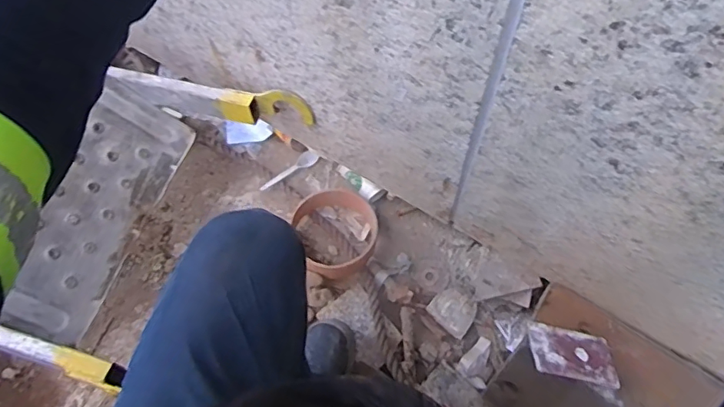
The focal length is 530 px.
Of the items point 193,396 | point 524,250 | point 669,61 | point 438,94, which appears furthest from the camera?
point 524,250

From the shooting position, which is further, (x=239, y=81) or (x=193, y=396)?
(x=239, y=81)

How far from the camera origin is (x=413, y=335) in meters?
0.915

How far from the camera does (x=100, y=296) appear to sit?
82.0 centimetres

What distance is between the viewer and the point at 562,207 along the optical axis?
661mm

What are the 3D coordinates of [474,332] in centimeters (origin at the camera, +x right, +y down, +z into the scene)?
(19.4, 22.2, 90.8)

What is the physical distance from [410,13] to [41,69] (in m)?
0.380

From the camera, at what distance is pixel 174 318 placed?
20.60 inches

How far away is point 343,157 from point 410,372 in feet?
1.258

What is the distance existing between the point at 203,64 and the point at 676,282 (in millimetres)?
832

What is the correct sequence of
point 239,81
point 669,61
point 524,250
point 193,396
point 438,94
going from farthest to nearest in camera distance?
point 239,81
point 524,250
point 438,94
point 193,396
point 669,61

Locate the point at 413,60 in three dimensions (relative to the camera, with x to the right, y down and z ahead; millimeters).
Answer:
(58, -160, 589)

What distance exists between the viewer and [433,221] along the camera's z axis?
1021 mm

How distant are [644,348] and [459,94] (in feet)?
1.567

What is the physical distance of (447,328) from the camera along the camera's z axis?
896 mm

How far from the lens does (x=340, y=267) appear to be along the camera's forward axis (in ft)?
3.175

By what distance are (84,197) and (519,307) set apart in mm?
744

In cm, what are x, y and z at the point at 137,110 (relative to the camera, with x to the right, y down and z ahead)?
(-38.4, -16.0, 90.3)

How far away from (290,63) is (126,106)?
0.326 m

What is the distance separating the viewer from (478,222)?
83.8cm

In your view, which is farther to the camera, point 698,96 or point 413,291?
point 413,291

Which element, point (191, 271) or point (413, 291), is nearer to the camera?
point (191, 271)

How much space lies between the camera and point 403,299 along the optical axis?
0.929 m
